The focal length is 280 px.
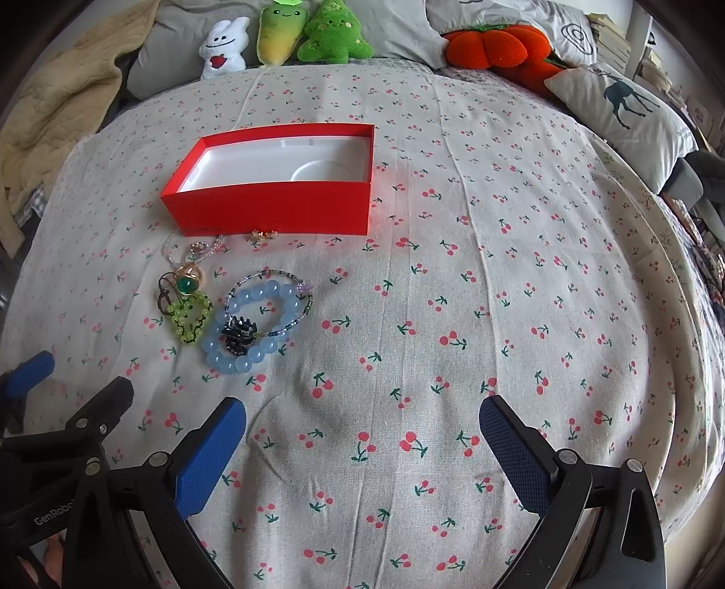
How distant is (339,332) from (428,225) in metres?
0.124

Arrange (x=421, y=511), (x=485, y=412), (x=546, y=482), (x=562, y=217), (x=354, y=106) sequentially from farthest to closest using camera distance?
(x=354, y=106) > (x=562, y=217) > (x=421, y=511) > (x=485, y=412) > (x=546, y=482)

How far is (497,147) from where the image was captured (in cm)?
30.7

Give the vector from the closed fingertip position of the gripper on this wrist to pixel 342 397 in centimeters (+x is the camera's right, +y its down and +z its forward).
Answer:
(-1.4, 1.0, 3.2)

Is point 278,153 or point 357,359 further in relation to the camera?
point 278,153

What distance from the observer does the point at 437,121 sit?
31.4 centimetres

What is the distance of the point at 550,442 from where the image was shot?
0.149m

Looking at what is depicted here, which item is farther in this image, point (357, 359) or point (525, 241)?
point (525, 241)

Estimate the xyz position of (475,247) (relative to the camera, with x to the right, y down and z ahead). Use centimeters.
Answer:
(9.4, -6.0, 21.8)

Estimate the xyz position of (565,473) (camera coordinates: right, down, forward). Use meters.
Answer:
(0.056, 0.043, 0.053)

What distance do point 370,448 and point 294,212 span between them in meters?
0.172

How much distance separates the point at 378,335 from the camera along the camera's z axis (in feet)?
0.594

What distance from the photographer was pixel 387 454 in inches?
5.65

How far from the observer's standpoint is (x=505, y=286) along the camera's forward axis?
0.202 meters

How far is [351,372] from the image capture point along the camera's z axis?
0.170 meters

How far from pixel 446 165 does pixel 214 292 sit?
0.269 metres

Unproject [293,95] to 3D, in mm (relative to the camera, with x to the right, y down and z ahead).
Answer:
(-104, -330, 306)

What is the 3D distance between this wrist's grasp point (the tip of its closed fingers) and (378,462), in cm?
4.6

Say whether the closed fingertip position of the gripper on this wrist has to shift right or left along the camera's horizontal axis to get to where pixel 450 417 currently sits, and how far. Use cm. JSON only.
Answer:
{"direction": "right", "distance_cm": 5.2}

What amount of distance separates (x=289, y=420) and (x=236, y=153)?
24.1 centimetres

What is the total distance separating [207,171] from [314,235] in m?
0.131

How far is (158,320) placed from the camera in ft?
0.597

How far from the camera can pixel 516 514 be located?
0.409 ft

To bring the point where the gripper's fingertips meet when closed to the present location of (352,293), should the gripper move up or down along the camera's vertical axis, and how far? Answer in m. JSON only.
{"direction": "up", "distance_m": 0.054}

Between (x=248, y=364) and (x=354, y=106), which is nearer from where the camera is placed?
(x=248, y=364)

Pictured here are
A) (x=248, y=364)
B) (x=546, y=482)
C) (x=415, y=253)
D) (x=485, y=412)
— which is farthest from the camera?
(x=415, y=253)

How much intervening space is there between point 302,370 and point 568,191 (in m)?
0.392
